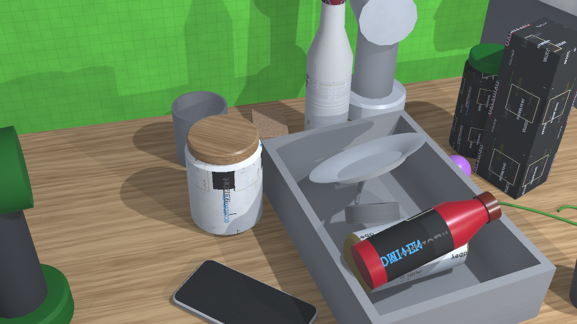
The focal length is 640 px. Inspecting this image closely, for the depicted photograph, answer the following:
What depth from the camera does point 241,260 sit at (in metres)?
0.73

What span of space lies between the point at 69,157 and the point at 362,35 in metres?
0.44

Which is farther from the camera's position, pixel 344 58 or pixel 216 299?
pixel 344 58

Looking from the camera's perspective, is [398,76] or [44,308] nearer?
[44,308]

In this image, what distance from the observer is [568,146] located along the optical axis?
2.999ft

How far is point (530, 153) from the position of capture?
2.545 ft

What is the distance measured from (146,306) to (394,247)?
26.9cm

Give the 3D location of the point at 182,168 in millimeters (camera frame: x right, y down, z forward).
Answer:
(-142, 9, 860)

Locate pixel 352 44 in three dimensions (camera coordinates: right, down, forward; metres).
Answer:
(0.118, -0.218, 1.182)

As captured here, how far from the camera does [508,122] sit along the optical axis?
0.78 meters

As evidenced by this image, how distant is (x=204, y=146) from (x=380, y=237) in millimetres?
217

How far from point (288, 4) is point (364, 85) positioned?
0.26 meters

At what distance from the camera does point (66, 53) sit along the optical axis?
3.437 feet

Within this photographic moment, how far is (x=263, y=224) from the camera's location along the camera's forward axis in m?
0.78

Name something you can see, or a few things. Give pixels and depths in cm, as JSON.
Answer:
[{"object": "plate", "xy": [368, 159], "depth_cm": 76.8}, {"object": "jar", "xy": [225, 173], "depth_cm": 69.7}, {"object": "phone", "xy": [239, 299], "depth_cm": 67.6}]

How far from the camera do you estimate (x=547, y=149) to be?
0.80 metres

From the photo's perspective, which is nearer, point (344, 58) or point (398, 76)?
point (344, 58)

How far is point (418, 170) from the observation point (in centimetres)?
82.2
